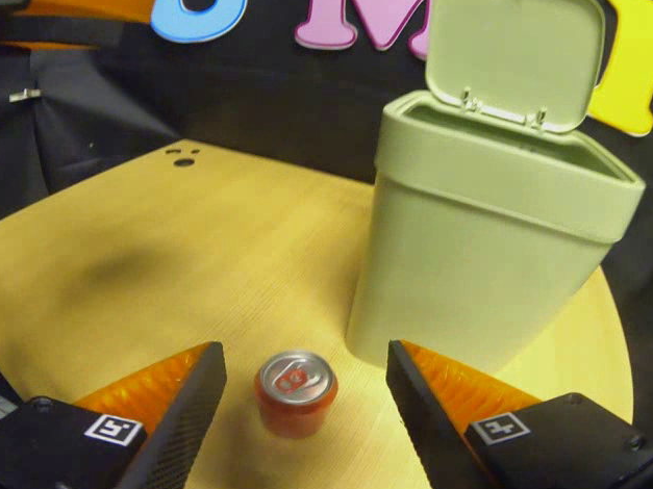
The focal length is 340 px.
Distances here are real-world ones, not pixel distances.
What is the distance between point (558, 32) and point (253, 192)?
59.8cm

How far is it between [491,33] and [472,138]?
222 millimetres

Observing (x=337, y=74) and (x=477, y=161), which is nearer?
(x=477, y=161)

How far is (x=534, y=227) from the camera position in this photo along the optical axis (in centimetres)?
18.6

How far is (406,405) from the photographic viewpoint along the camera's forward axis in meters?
0.117

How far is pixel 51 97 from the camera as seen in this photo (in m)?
0.608

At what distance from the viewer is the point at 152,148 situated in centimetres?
85.0

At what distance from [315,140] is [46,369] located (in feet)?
2.167

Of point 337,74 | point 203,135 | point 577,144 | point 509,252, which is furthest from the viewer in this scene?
point 203,135

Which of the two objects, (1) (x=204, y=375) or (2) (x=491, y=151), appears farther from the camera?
(2) (x=491, y=151)

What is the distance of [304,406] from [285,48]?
61.1 cm

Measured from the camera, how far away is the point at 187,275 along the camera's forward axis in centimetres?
43.6

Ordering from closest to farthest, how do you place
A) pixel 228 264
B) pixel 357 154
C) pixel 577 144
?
pixel 577 144
pixel 228 264
pixel 357 154

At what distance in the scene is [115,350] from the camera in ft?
1.023

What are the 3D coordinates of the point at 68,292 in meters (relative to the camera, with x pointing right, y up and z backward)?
(-0.355, -0.089, -0.362)

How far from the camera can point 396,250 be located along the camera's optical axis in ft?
0.814

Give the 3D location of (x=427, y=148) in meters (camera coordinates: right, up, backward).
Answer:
(0.061, 0.063, -0.186)

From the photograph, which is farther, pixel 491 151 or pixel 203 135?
pixel 203 135

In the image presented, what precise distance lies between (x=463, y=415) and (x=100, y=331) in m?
0.399

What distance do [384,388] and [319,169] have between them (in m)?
0.550

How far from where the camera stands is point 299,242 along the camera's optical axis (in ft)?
1.717

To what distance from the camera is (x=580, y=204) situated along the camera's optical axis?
16.3 cm

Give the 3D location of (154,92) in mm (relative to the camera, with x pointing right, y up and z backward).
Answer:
(-443, 438, -699)
